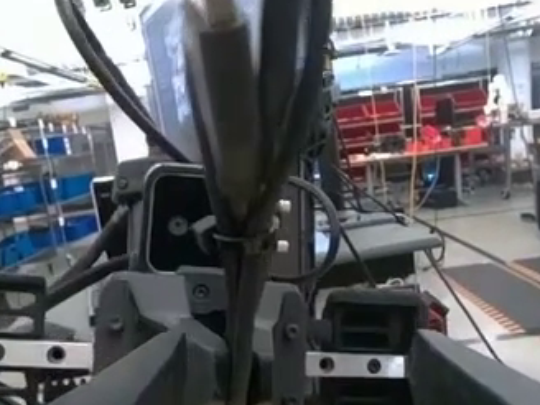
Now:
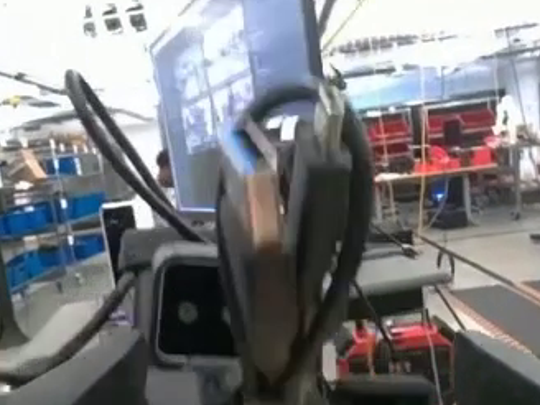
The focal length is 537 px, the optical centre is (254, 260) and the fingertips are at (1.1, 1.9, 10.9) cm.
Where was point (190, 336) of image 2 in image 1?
[180, 250]
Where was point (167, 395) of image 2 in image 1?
[154, 294]
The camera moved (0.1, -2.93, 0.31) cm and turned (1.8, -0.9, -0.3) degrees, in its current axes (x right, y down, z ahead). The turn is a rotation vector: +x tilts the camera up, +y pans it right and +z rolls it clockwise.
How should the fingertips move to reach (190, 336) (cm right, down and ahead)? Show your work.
Match in image 1: (180, 250)
Lens distortion: small
Corrected for the turn = (180, 250) rotated by (-1.8, 0.9, 0.3) degrees = (189, 267)
Parallax in y = 267 - 336 = -69 px
Pixels from centre = 267 - 260 = 7 px
Depth = (focal length × move down - pixels from centre × move ahead) / parallax = (537 × (-2.93) - 7 × 0.31) / (-69) = (-1573.41 - 2.17) / (-69) = -1575.58 / (-69) = 22.8 cm
Right of the camera = (x - centre x) × depth / focal length = (190 - 254) × 22.8 / 537 = -2.7 cm
Down from the camera = (y - centre y) × depth / focal length = (336 - 260) × 22.8 / 537 = 3.2 cm
Offset = (right, down, depth) - fingertips = (-2.7, 3.2, 22.8) - (1.1, 1.9, 10.9) = (-3.8, 1.3, 11.9) cm
If I closed now, would that point be between the fingertips? no
